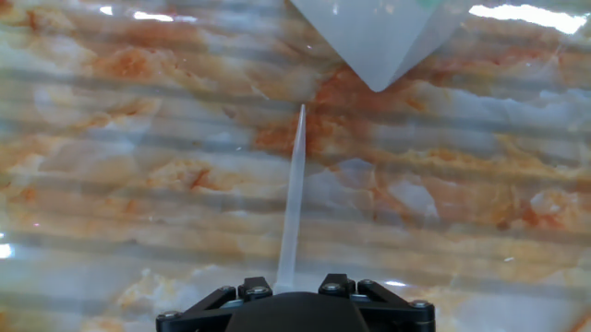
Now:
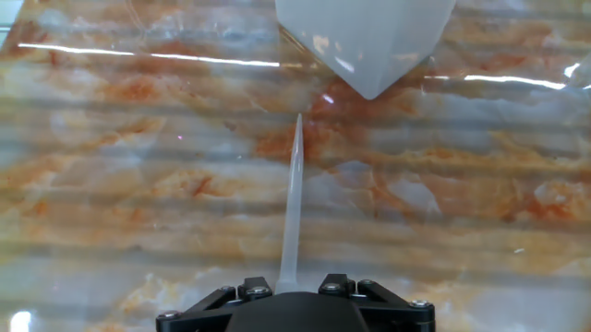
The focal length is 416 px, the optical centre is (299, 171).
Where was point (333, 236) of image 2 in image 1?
[332, 237]
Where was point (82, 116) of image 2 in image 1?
[69, 93]
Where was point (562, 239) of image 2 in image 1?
[552, 249]
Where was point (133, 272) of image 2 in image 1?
[129, 266]
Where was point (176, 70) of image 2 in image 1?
[171, 44]
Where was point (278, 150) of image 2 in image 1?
[279, 143]
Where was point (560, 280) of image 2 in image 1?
[544, 289]
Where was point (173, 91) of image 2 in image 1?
[167, 69]
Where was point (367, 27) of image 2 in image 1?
[386, 27]
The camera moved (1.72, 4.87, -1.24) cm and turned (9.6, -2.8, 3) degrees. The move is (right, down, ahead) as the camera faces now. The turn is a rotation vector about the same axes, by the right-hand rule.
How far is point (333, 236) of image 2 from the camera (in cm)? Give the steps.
Same point in image 1: (332, 237)
Lens distortion: small
With the camera's turn undone = (332, 237) rotated by (-9.6, 2.8, -3) degrees = (360, 309)
Shift in y = 309 - 236 = 73 px
Pixels from centre = 309 - 171 = 138 px
Depth = (focal length * move down - pixels from centre * move ahead) / shift = (416 * 4.87 - 138 * (-1.24)) / 73 = (2025.92 - (-171.12)) / 73 = 2197.04 / 73 = 30.1 cm
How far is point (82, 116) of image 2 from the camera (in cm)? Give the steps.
Same point in image 1: (69, 93)
Lens distortion: small
With the camera's turn undone = (69, 93) rotated by (-9.6, 2.8, -3) degrees = (96, 176)
Shift in y = 176 - 116 = 60 px
Pixels from centre = 176 - 171 = 5 px
Depth = (focal length * move down - pixels from centre * move ahead) / shift = (416 * 4.87 - 5 * (-1.24)) / 60 = (2025.92 - (-6.2)) / 60 = 2032.12 / 60 = 33.9 cm
